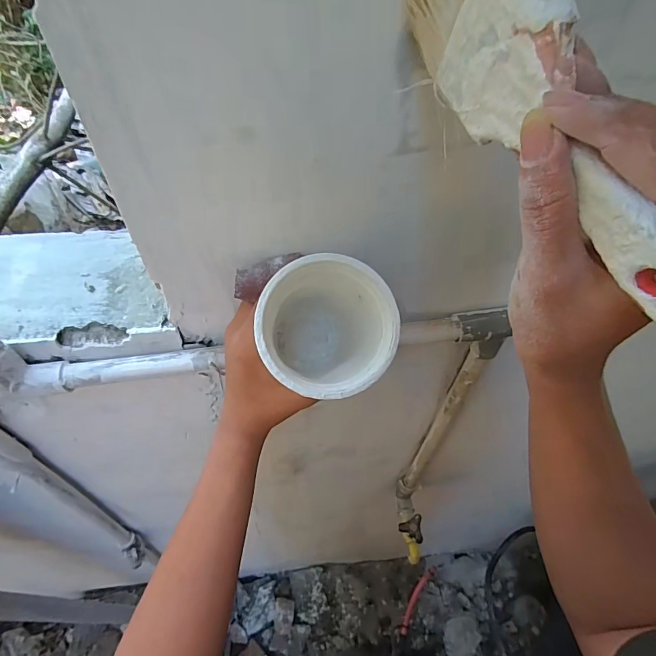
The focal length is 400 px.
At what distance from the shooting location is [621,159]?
5.48 inches

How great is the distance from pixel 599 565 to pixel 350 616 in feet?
4.181

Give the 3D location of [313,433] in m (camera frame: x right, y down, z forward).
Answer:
(-0.021, 0.149, 0.573)

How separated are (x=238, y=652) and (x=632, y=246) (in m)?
1.512

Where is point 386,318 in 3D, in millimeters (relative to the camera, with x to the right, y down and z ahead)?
(38, -6, 261)

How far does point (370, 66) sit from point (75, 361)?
0.345 meters

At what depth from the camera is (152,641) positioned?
295 millimetres

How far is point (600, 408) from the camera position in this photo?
21.8 centimetres

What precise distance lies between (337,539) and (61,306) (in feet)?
3.371

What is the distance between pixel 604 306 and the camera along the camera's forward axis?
0.553 feet

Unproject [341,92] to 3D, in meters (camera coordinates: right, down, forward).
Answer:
(0.008, -0.137, 0.235)

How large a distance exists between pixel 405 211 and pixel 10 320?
35.6 cm

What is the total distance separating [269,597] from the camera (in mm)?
1277

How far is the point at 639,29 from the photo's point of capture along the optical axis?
9.12 inches

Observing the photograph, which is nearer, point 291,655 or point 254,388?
point 254,388

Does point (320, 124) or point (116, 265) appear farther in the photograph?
point (116, 265)

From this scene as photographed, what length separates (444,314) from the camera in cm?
38.3

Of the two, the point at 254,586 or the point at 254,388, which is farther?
the point at 254,586

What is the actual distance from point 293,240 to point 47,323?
24.1 centimetres

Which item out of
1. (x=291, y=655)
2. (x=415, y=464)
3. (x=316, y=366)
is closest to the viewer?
(x=316, y=366)

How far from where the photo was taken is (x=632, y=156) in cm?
13.7

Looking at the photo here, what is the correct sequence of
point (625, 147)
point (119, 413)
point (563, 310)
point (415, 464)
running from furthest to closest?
point (415, 464) > point (119, 413) > point (563, 310) > point (625, 147)

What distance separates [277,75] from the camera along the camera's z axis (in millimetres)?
224
